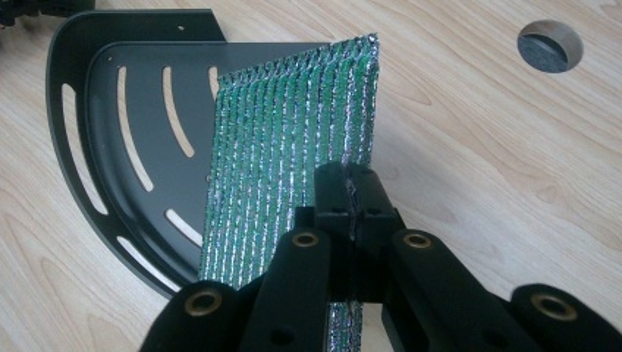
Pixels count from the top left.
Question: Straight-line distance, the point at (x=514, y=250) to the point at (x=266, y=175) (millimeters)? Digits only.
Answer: 185

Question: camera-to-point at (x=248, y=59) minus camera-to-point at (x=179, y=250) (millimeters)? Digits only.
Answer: 37

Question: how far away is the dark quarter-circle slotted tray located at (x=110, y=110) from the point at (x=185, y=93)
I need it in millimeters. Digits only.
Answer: 64

